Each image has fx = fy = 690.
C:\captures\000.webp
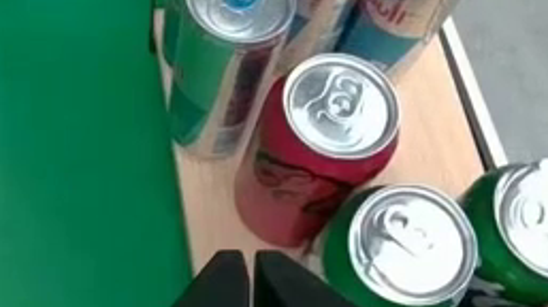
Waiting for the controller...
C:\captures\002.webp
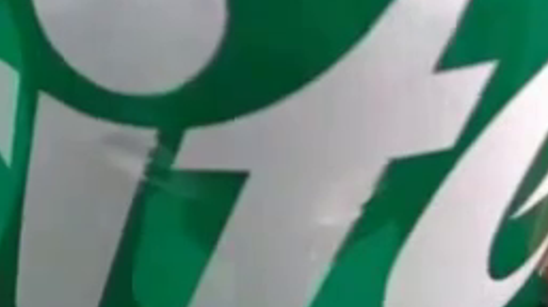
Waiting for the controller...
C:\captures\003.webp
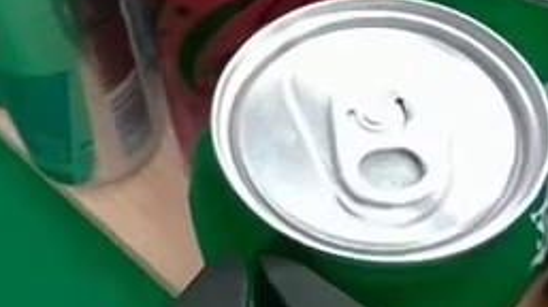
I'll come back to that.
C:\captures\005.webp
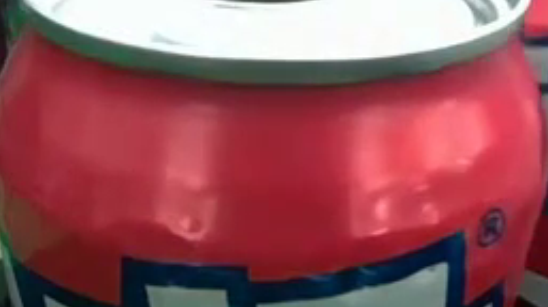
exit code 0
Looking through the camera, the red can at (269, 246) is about 6 centimetres away.
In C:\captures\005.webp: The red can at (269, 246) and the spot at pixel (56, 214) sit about 2 centimetres from each other.
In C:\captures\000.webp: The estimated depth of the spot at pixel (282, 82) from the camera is 32 centimetres.
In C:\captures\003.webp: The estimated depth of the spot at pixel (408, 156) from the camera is 11 centimetres.
